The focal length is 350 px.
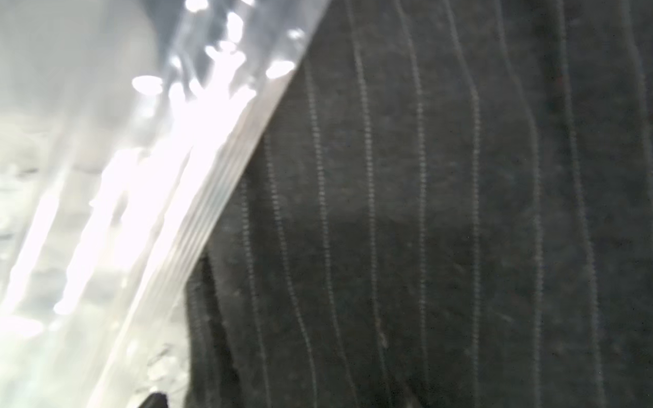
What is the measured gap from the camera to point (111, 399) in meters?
0.115

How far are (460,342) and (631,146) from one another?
0.202ft

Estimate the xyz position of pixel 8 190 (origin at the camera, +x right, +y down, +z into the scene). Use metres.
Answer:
(-0.120, -0.005, 0.117)

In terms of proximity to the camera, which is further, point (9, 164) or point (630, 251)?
point (9, 164)

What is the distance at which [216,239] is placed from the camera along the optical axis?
0.109 metres

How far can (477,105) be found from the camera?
98 mm

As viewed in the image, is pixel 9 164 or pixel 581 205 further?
pixel 9 164

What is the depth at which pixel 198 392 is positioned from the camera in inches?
4.33

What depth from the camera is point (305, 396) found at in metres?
0.104

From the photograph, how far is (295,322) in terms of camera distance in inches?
4.23

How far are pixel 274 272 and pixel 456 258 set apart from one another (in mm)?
53

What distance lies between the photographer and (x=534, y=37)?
99 millimetres

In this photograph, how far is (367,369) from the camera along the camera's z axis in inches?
4.21

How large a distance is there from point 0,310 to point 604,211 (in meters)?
0.195

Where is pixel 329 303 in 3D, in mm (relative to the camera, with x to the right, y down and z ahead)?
(0, 29, 108)

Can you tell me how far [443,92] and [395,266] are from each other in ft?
0.154
